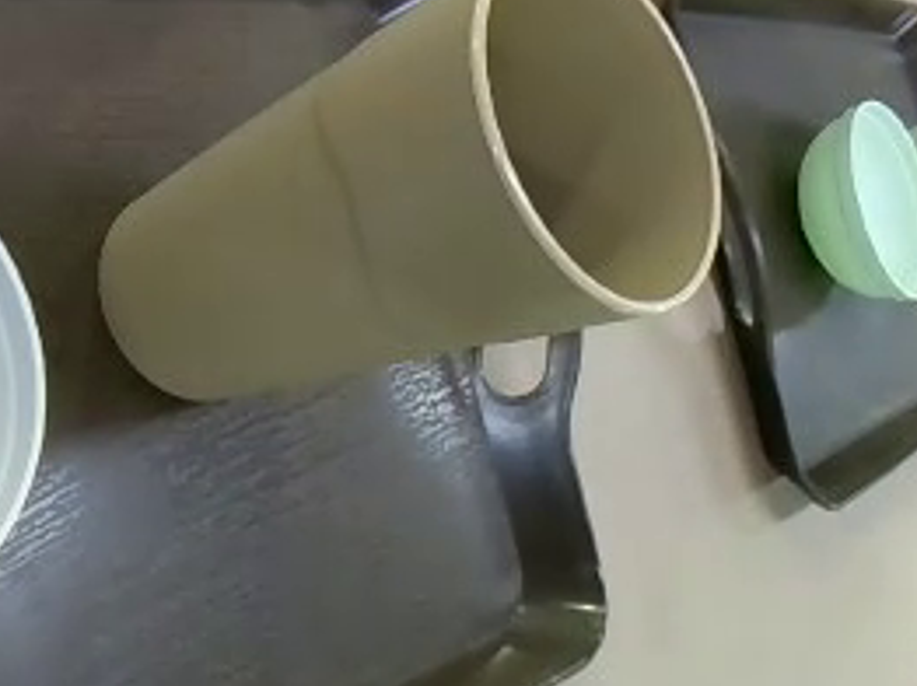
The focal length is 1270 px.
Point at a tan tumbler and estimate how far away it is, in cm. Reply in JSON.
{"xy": [495, 176], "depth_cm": 26.0}
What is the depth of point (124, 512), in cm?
38.0
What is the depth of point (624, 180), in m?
0.327
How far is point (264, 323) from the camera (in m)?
0.337
